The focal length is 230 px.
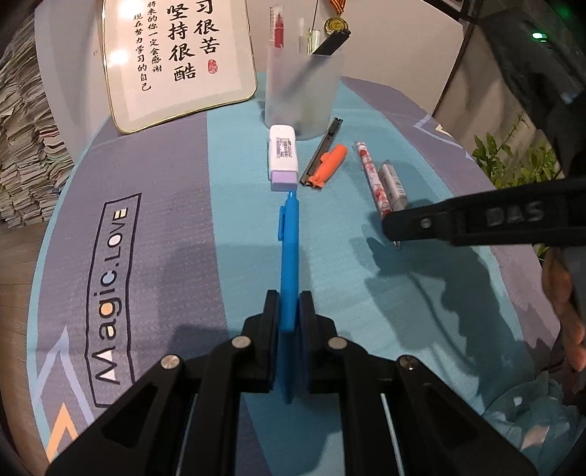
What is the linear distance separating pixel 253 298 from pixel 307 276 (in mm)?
37

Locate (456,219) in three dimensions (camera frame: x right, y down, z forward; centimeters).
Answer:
(6.5, -0.7, 7.5)

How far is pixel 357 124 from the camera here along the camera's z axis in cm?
26.8

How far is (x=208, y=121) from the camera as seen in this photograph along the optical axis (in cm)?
23.4

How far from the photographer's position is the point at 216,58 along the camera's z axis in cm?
21.6

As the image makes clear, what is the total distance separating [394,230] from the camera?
136 mm

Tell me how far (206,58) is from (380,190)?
0.261 metres

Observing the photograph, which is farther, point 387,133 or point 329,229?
point 387,133

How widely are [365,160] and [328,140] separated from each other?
0.046 meters

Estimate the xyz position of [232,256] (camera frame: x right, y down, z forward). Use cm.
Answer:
(-3.9, 1.2, 14.5)

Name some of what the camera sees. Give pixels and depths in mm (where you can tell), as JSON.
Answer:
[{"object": "gold medal", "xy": [336, 25]}, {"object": "framed calligraphy board", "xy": [177, 57], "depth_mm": 190}, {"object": "leafy green plant", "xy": [517, 159]}]

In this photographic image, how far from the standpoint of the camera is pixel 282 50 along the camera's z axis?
0.152m

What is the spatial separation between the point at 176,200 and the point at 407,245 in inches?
7.31

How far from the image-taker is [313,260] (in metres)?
0.151

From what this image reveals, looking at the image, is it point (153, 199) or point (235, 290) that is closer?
point (235, 290)

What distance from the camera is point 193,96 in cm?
22.8

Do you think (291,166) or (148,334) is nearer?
(148,334)

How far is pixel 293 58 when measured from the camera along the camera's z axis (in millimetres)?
154
